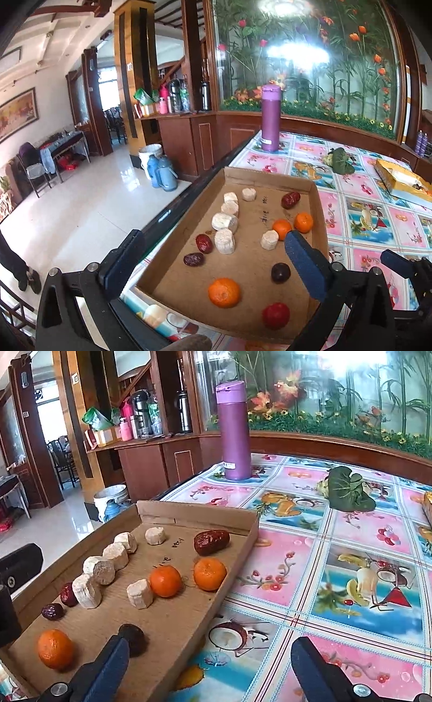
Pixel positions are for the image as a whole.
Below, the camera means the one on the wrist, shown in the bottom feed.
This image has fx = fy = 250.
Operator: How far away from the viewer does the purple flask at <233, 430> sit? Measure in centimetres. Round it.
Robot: 49 centimetres or so.
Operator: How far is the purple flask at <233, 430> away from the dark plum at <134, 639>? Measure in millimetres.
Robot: Best guess: 443 millimetres.
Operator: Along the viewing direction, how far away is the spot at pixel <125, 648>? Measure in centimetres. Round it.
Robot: About 9 centimetres from the camera.
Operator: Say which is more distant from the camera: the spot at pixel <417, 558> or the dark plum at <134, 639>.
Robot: That's the spot at pixel <417, 558>.
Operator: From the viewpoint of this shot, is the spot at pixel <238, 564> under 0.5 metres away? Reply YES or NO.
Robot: YES
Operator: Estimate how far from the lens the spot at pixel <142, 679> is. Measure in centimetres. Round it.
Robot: Close to 16 centimetres.
